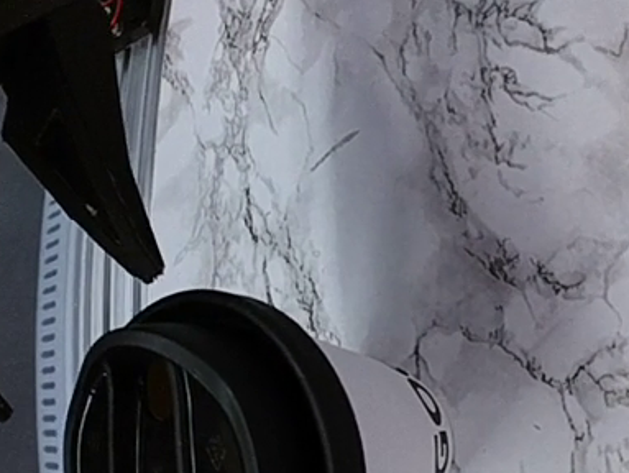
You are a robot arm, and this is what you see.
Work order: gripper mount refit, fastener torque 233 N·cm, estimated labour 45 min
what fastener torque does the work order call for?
233 N·cm
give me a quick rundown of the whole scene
A white cup with a black lid and dark lettering on its side lies at the bottom of the view, cut off by the frame. A black gripper finger reaches in from the upper left, just above the lid. Behind them is a marble-patterned surface, with metal rails and a slotted light-coloured strip along the left.
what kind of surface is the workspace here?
It's a white surface with a dark grey marble-vein pattern.
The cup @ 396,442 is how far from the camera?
~0.14 m.
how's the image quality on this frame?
A bit soft and grainy, with cool-toned lighting
